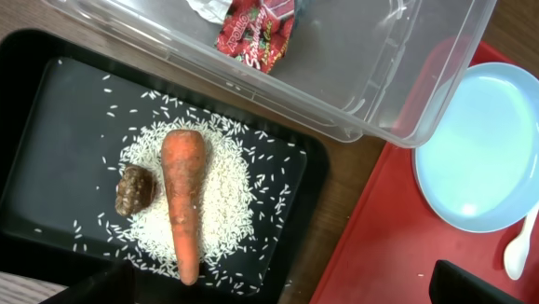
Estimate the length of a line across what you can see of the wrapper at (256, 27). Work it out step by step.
Real size ≈ 5.7 cm
Edges: (226, 16), (288, 40)
Size in pixels = √((288 - 226)² + (40 - 16)²) = 66 px
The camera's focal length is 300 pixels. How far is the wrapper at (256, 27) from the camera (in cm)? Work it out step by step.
Depth = focal length · real size / size in pixels = 300 · 5.7 / 66 = 25.9 cm
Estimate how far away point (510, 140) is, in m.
0.346
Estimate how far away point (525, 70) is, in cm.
34.8
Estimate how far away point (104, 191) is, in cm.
27.3
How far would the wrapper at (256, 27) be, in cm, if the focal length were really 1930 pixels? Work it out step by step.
Depth = focal length · real size / size in pixels = 1930 · 5.7 / 66 = 166.7 cm
